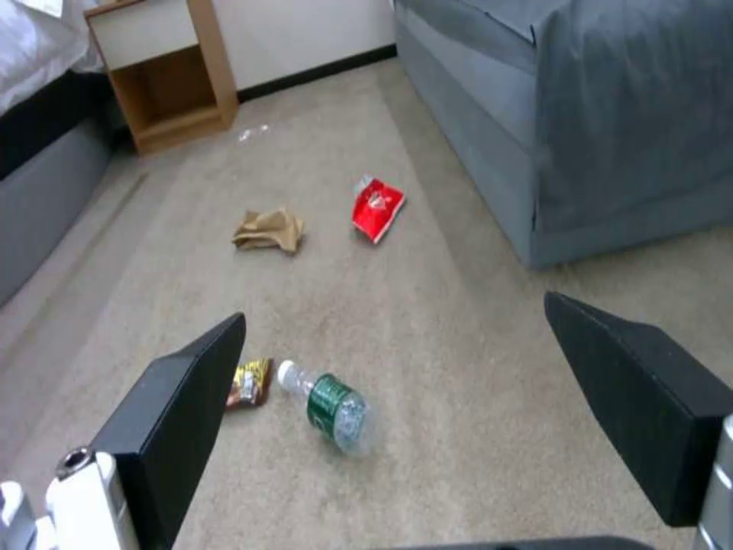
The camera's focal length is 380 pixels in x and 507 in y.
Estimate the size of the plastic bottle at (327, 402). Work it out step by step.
Actual span ≈ 17.1 cm
Edges: (282, 363), (374, 442)
Span in the image = sqrt((374 - 282)^2 + (442 - 363)^2) = 121 px
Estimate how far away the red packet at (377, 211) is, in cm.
82.3
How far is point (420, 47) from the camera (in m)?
1.131
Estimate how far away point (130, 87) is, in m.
1.624
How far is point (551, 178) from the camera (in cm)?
51.5
